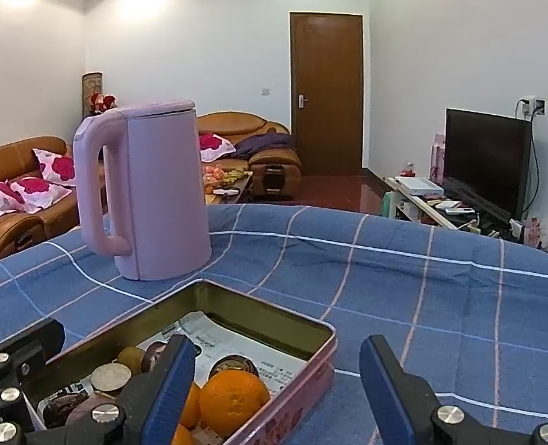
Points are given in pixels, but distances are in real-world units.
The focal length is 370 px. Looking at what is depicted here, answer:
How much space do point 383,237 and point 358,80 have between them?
4165 mm

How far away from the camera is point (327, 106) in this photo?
4.19 m

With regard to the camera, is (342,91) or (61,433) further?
(342,91)

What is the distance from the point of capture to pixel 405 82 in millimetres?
2979

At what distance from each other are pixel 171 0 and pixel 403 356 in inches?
184.61

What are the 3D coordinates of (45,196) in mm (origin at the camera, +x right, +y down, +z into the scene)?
(-1579, -203, 2161)

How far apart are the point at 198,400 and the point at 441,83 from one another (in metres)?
2.67

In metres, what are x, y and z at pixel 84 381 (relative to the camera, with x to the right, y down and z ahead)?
(-0.152, 0.125, 0.242)

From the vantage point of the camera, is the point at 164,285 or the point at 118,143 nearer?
the point at 118,143

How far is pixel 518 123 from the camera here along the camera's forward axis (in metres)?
1.27

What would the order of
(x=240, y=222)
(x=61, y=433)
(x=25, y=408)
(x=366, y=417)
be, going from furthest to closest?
(x=240, y=222) > (x=366, y=417) > (x=25, y=408) > (x=61, y=433)

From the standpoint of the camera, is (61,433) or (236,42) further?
(236,42)

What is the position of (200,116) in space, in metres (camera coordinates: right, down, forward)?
(-0.847, -1.240, 4.049)

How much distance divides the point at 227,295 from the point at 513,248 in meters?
0.32

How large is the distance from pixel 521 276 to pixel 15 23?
4.04m

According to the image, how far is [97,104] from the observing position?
11.953ft

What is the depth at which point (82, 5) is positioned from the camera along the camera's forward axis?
11.875ft

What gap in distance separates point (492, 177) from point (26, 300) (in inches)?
71.18

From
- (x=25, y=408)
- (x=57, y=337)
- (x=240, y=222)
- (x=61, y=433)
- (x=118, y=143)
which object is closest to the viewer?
(x=61, y=433)

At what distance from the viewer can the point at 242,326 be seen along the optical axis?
328 mm

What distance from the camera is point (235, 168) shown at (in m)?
3.00

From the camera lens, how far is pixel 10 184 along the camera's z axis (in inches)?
80.82

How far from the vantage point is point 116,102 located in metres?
4.06
